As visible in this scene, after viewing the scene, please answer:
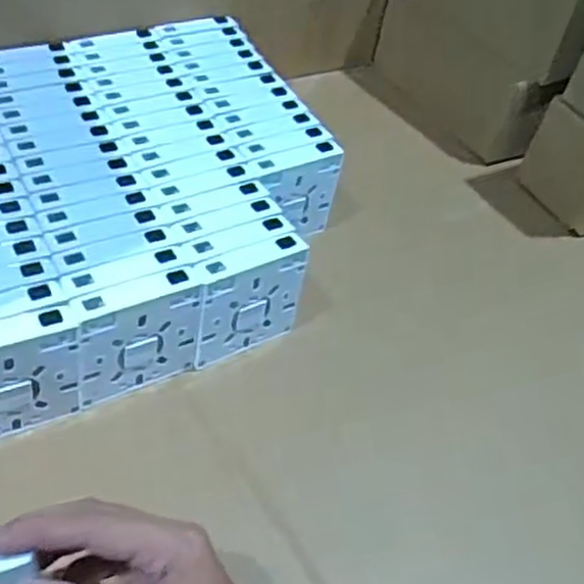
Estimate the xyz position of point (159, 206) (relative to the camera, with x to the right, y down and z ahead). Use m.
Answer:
(-0.094, -0.061, 0.534)

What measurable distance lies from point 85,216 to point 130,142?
3.79 inches

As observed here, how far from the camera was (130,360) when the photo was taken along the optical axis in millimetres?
500

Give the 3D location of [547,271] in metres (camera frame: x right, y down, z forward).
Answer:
(0.227, -0.018, 0.685)

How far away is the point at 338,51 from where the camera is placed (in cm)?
85.9

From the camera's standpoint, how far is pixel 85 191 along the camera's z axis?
0.529 metres

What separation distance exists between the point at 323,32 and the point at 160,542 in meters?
0.633

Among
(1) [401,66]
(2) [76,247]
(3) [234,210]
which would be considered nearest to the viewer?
(2) [76,247]

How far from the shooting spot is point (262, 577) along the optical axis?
0.435m

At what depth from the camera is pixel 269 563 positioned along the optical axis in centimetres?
44.2

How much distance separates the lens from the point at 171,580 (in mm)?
327

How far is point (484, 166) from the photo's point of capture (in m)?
0.795

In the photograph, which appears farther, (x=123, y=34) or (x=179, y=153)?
(x=123, y=34)

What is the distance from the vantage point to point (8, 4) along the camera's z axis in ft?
2.053

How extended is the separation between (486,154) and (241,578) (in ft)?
1.745

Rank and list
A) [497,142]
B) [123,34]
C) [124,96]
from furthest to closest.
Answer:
[497,142]
[123,34]
[124,96]

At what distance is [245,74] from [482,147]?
277 millimetres

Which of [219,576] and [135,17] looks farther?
[135,17]

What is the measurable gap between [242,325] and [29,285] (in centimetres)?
15.5

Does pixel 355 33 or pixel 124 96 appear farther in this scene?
pixel 355 33

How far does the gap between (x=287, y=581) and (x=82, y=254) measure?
24.0 cm

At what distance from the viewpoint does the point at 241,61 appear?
0.696 m

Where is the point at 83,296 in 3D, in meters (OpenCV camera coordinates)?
(-0.129, 0.003, 0.459)
